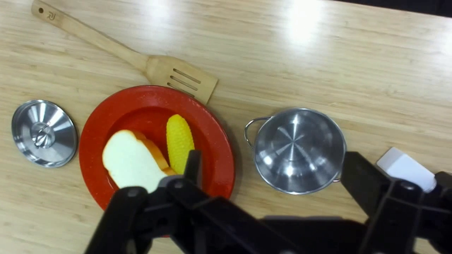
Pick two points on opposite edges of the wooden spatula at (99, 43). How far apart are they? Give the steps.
Physical size ≈ 29.2 cm
Edge pixels: (35, 16), (213, 91)
Size in the image = √((213 − 35)² + (91 − 16)²) = 193 px
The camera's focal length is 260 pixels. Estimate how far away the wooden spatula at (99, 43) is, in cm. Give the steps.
Distance = focal length × physical size ÷ size in the image = 260 × 29.2 ÷ 193 = 39.3 cm
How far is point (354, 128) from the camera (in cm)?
37.9
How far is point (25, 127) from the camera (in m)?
0.438
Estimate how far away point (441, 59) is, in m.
0.344
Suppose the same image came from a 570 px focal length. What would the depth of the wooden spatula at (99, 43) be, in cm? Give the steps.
Distance = focal length × physical size ÷ size in the image = 570 × 29.2 ÷ 193 = 86.2 cm
